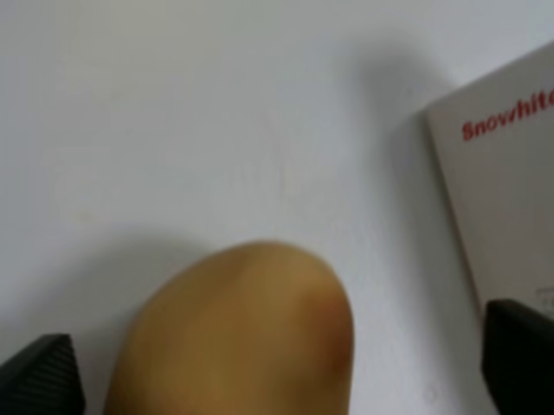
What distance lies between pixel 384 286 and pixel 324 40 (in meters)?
0.092

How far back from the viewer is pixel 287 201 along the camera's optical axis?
17.7cm

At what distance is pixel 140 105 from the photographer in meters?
0.163

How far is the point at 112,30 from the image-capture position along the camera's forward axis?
0.164m

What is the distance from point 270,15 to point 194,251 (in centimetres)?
8.8

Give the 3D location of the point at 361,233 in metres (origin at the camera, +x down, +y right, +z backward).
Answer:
(0.010, 0.030, -0.186)

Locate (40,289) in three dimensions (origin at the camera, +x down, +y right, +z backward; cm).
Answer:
(2.3, -6.4, -14.4)

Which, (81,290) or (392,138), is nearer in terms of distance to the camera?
(81,290)

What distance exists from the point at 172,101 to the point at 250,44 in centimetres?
3.6

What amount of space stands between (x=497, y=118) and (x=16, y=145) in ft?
0.486

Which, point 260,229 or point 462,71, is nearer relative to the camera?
point 260,229

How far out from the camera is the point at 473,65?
221 mm

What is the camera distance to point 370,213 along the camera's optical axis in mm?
189

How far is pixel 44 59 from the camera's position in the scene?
0.155 m

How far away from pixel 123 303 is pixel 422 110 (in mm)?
132

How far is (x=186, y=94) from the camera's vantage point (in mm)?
170

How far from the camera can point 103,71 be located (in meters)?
0.161

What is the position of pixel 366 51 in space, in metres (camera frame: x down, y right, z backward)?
(-0.058, 0.034, -0.200)

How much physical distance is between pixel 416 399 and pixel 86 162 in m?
0.134

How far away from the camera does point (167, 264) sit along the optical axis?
15.8 cm

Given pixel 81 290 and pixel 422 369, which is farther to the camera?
pixel 422 369
